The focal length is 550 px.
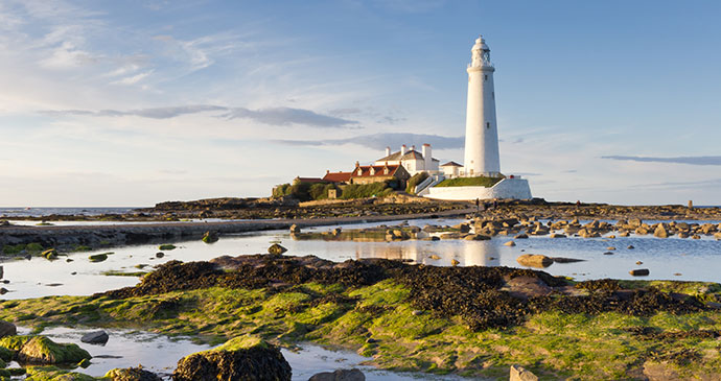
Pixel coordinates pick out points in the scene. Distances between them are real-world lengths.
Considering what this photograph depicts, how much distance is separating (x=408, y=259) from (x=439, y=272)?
723 cm

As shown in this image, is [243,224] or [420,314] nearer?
[420,314]

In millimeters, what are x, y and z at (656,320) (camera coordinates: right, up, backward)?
(4916, -2168, -9125)

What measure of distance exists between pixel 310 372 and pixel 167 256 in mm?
17586

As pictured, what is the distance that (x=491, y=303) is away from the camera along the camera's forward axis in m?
10.2

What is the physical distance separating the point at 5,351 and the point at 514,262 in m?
15.6

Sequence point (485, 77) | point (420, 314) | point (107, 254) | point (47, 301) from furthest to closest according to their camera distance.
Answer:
1. point (485, 77)
2. point (107, 254)
3. point (47, 301)
4. point (420, 314)

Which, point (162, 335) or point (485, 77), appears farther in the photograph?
point (485, 77)

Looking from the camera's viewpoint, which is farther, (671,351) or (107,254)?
(107,254)

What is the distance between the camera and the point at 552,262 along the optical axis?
18797 millimetres

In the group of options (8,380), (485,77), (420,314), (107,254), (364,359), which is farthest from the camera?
(485,77)

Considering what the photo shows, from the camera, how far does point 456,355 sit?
827cm

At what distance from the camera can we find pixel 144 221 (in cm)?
5150

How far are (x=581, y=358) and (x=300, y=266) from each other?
8382mm

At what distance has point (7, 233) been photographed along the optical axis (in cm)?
2806

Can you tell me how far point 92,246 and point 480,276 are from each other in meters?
23.3

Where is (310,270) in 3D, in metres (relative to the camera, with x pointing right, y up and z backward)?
(-1.28, -2.07, -14.16)

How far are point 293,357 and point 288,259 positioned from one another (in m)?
7.27

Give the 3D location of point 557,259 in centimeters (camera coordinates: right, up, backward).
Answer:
(701, -246, -1958)

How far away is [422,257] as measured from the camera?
70.5 ft

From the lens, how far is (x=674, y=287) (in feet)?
36.6

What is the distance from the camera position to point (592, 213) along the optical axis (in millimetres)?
60531

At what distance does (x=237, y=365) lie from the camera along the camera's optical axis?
6.78m
